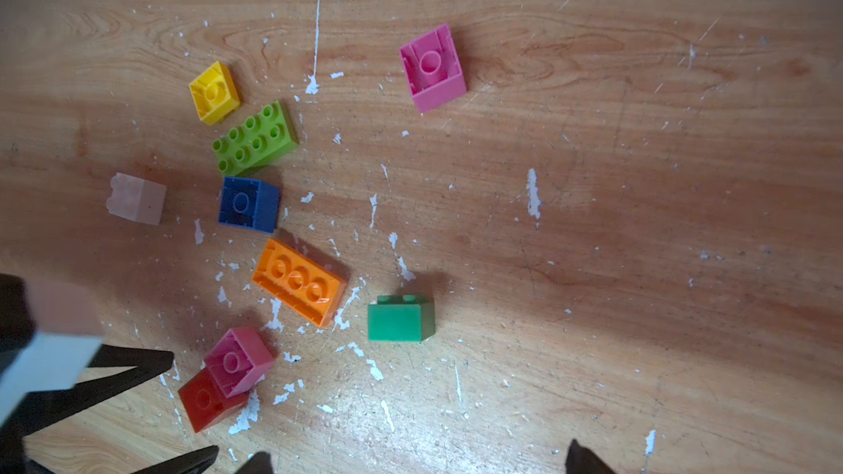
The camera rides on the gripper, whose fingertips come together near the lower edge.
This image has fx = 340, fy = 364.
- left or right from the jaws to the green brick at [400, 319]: left
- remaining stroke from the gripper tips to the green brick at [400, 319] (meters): 0.09
